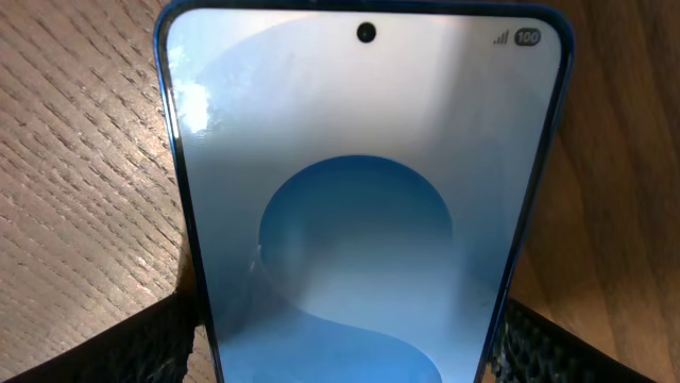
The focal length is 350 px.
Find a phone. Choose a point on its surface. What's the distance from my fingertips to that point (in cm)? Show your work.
Where the fingertips would meet: pixel (339, 314), depth ≈ 9.5 cm
Phone: pixel (362, 111), depth ≈ 6.9 cm
Ahead = object depth − fingertip depth = 6.9 − 9.5 = -2.6 cm
Right of the fingertips ≈ 0.5 cm
Down from the fingertips ≈ -5.0 cm
Straight-line distance = √(ahead² + right² + down²) = √((-2.6)² + 0.5² + (-5.0)²) = 5.7 cm
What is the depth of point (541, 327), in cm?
7.4
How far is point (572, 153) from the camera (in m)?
0.080
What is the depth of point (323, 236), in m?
0.080
